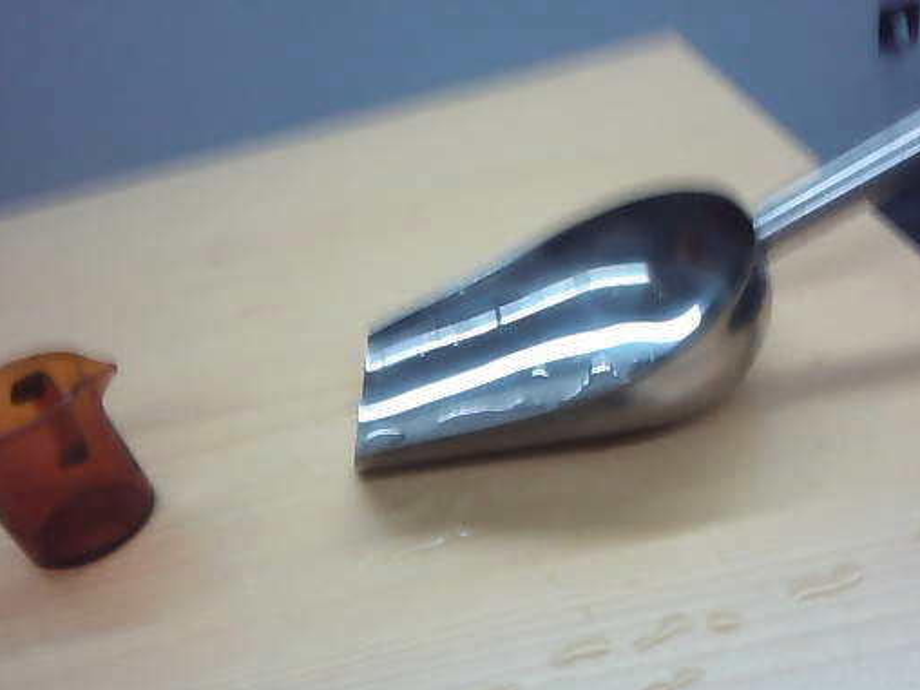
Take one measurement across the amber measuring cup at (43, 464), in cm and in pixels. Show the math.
True size ≈ 8.1 cm
Edge pixels: (11, 360), (75, 566)
Size in the image = √((75 - 11)² + (566 - 360)²) = 216 px
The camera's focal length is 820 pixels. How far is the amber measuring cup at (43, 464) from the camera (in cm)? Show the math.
Distance = focal length · true size / size in the image = 820 · 8.1 / 216 = 30.8 cm
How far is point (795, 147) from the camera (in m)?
0.462
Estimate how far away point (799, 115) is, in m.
1.803
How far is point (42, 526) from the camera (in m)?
0.297
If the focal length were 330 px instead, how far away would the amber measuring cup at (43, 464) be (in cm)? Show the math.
Distance = focal length · true size / size in the image = 330 · 8.1 / 216 = 12.4 cm
